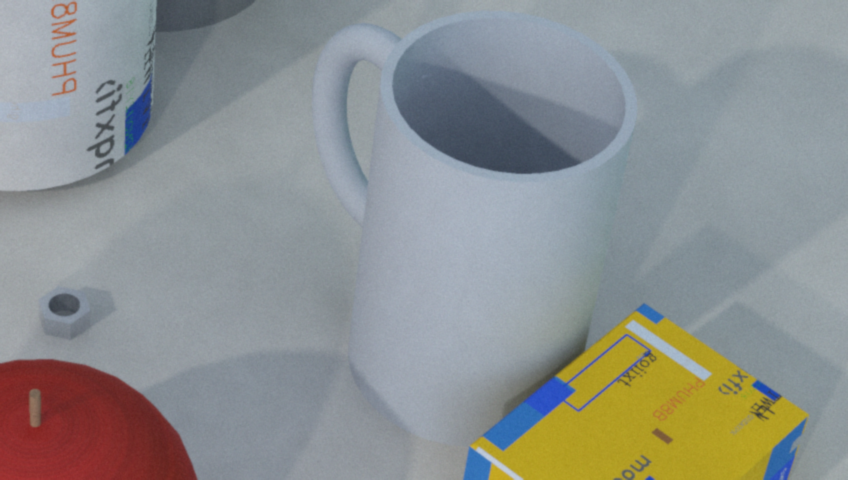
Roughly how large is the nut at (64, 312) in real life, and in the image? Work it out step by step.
Real size ≈ 1.5 cm
Edges: (64, 287), (64, 338)
Apparent size = 338 - 287 = 51 px
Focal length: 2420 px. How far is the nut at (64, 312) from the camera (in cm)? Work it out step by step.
Distance from the camera = focal length * real size / apparent size = 2420 * 1.5 / 51 = 71.2 cm
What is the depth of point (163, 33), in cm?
76.6
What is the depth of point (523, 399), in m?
0.647
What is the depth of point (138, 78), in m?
0.702
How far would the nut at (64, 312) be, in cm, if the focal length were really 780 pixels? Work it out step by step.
Distance from the camera = focal length * real size / apparent size = 780 * 1.5 / 51 = 22.9 cm
